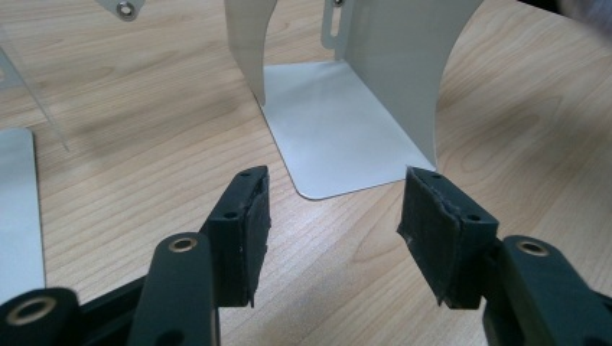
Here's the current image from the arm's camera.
**please estimate depth for the spot at pixel 562,22
Use cm.**
39.6

**Distance of the metal plate near 339,123 relative to the spot at pixel 48,278 (cm)?**
17.0

**Is the spot at pixel 123,26 in front of the metal plate near 339,123, as seen from the camera? (Y/N)**
N

**Depth to the spot at pixel 48,278, please. Use cm.**
12.4

